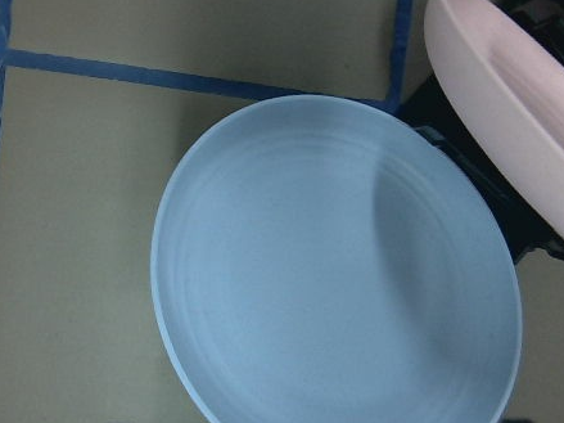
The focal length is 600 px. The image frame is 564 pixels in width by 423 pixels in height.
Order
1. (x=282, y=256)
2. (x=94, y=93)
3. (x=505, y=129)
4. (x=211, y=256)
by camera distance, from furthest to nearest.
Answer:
1. (x=94, y=93)
2. (x=282, y=256)
3. (x=211, y=256)
4. (x=505, y=129)

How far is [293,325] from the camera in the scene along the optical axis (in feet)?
1.065

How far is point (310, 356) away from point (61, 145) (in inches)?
7.59

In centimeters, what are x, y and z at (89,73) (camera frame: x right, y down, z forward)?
(-11.6, -8.3, 35.6)

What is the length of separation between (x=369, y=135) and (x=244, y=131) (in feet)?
0.238

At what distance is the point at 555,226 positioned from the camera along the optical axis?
0.229 meters

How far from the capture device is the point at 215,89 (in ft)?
1.199

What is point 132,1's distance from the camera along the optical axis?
357 mm

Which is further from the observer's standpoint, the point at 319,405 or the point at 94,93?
the point at 94,93

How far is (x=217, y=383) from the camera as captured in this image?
28.7 centimetres

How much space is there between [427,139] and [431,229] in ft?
0.168

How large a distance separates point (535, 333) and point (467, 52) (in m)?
0.238

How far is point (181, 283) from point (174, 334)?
0.102 ft

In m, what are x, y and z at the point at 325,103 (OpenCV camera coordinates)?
(0.024, -0.059, 0.325)

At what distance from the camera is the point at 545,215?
0.750ft

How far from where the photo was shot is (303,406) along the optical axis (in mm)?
306

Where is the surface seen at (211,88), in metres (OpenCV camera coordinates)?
(-0.043, -0.075, 0.365)

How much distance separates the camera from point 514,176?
22.9 centimetres

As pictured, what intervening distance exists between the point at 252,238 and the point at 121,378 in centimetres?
13.0

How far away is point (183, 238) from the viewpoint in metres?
0.294

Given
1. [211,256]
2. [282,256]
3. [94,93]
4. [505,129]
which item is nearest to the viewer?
[505,129]

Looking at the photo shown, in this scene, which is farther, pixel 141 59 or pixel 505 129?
pixel 141 59
